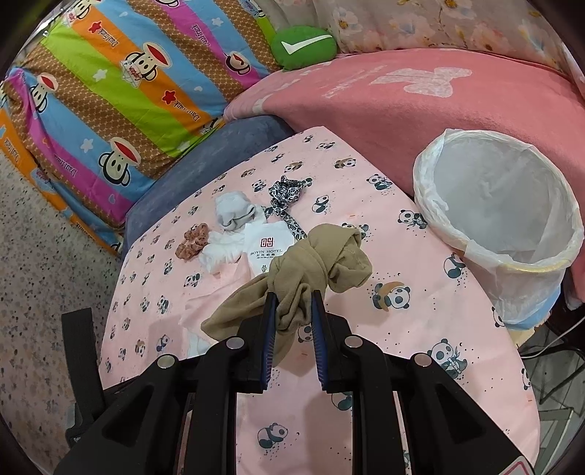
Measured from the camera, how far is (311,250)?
128 mm

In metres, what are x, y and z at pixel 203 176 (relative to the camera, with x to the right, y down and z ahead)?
(-0.290, -0.224, 0.662)

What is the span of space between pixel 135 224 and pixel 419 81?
931mm

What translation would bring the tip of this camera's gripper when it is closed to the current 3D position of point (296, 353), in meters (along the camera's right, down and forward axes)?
(0.001, 0.061, 0.061)

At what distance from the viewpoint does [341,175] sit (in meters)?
0.31

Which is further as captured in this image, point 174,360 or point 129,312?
point 129,312

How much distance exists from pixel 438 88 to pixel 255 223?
1.422 ft

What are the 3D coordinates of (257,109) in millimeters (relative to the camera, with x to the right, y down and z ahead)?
(-139, -517, 742)

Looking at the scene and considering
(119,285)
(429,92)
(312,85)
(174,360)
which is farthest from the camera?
(312,85)

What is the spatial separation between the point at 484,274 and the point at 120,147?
1.13 meters

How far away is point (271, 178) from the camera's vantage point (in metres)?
0.39

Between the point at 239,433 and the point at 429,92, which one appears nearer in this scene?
the point at 239,433

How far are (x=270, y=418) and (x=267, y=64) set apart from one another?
1368 mm

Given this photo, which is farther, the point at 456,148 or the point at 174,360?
the point at 456,148

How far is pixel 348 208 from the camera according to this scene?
0.884 ft

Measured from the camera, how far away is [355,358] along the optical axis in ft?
0.23

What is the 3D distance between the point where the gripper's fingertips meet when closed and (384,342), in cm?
9.0

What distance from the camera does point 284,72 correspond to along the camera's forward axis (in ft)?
3.12

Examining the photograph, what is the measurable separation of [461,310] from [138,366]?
42.7 centimetres

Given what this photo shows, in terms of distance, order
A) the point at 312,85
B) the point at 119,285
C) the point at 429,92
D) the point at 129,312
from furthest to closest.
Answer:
the point at 312,85, the point at 119,285, the point at 129,312, the point at 429,92

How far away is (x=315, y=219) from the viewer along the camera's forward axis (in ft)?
0.93

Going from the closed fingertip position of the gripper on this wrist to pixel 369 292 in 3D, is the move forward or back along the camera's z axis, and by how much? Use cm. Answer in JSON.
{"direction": "forward", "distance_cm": 6.7}

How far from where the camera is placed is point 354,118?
44.2 centimetres

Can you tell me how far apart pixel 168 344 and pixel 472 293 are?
363mm

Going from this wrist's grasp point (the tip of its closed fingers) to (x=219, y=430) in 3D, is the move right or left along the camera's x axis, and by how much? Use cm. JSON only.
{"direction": "left", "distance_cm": 2.0}

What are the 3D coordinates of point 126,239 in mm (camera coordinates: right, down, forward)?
(-757, -31, 823)

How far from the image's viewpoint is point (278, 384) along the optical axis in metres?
0.18
